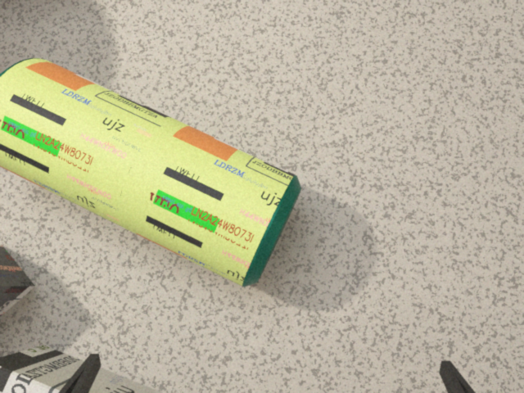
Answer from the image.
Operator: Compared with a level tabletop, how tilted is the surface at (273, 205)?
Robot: Approx. 14 degrees.
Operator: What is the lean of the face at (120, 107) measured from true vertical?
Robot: Approx. 49 degrees.
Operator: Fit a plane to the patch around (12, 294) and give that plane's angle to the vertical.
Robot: Approx. 0 degrees.
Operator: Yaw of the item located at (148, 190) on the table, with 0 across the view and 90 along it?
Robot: Approx. 26 degrees.
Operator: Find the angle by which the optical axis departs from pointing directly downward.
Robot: Approx. 11 degrees.
